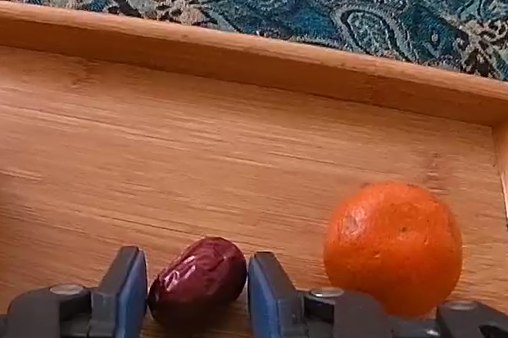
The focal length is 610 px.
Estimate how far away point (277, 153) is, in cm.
21.9
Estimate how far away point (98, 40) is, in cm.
24.5
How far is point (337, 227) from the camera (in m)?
0.170
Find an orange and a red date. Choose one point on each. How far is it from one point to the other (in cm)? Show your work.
Orange: pixel (392, 244), depth ≈ 15.5 cm
Red date: pixel (192, 292), depth ≈ 16.0 cm
Offset in the image plane ≈ 5.5 cm
Depth offset = 16.0 − 15.5 = 0.5 cm
Distance = √(offset in the image plane² + depth offset²) = √(5.5² + 0.5²) = 5.5 cm
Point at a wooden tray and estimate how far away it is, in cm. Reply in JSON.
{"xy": [156, 137], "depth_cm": 22.3}
